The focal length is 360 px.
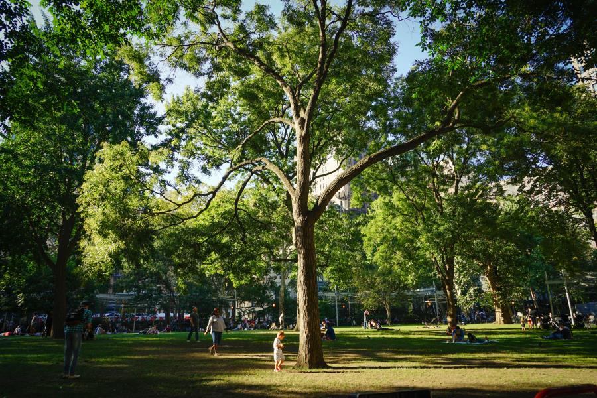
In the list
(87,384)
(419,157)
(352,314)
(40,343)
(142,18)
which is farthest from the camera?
(352,314)

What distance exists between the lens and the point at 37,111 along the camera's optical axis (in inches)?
440

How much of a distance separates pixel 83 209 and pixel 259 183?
372 inches

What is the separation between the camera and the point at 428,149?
20.5 metres

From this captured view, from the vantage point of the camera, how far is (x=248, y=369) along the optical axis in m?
10.3

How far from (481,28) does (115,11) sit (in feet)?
30.2

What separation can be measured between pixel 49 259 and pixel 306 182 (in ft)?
60.3

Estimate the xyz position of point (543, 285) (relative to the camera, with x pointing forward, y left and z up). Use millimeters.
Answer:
(43250, -29370, -10373)

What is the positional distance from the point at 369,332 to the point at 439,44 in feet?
82.5

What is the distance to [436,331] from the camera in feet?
94.4

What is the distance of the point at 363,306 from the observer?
148 feet

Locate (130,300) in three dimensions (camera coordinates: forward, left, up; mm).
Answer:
(43219, 20135, -12192)

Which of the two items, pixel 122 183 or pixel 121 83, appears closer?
pixel 122 183

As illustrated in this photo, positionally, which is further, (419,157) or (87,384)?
(419,157)

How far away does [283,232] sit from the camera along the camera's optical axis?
831 inches

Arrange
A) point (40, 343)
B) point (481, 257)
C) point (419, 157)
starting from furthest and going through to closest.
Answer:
point (481, 257) > point (419, 157) > point (40, 343)

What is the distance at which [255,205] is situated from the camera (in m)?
20.8

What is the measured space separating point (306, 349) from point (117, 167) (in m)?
8.83

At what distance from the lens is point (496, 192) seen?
22.1 metres

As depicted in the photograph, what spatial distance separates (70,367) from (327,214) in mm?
16601

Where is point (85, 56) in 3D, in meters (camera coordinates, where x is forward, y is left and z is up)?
(17.42, 10.26, 6.87)

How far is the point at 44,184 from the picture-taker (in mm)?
19141

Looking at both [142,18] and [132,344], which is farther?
[132,344]
